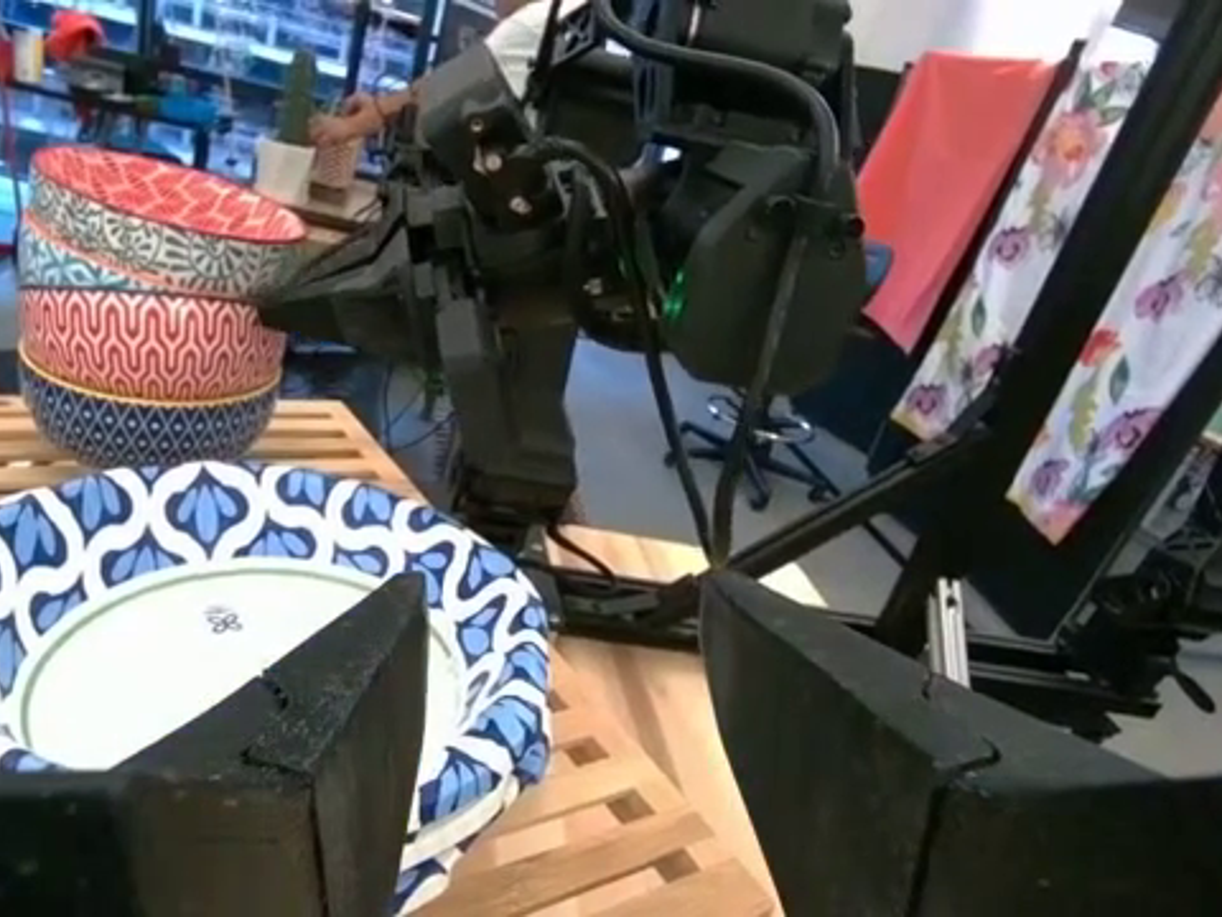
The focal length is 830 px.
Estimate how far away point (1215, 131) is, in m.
2.389
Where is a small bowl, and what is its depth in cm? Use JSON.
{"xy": [113, 431], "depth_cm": 36.7}
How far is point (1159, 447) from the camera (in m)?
2.475
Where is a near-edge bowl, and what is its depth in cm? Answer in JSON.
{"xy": [136, 345], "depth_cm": 34.7}
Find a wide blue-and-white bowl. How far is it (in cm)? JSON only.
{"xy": [80, 543], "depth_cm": 27.4}
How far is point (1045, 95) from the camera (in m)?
2.949
